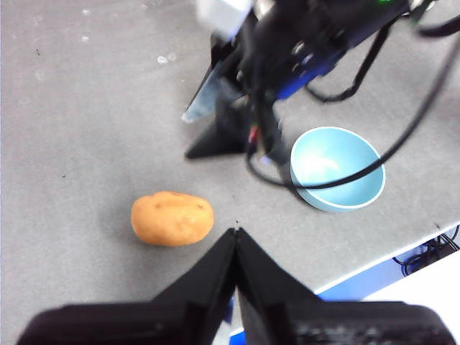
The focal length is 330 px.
Operator: Seen through the back of a slide of this image, which side holds the blue bowl @ (337,168), right or left?
1: right
2: left
Robot: 2
Operator: If the next step is grabbing the potato, which way, right or left in the camera image, should the gripper head?
1: right
2: left
Robot: 2
Operator: Is the blue bowl @ (337,168) farther from the right or left edge of the photo?
1: right
2: left
Robot: 2
